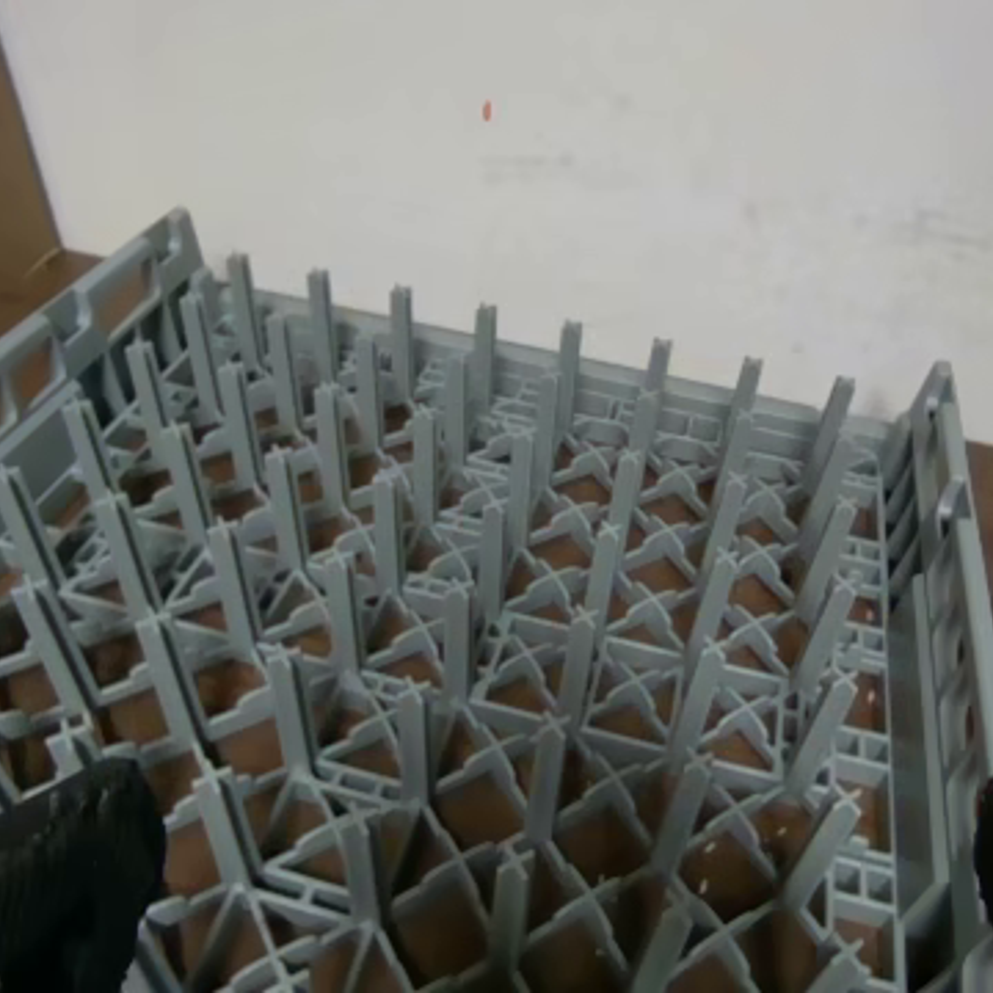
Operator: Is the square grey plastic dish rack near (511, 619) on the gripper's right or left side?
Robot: left
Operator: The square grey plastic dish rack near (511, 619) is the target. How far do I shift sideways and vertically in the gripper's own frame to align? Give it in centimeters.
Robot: 2.4 cm to the left, 18.1 cm down
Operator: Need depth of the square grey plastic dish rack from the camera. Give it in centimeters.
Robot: 45.2 cm
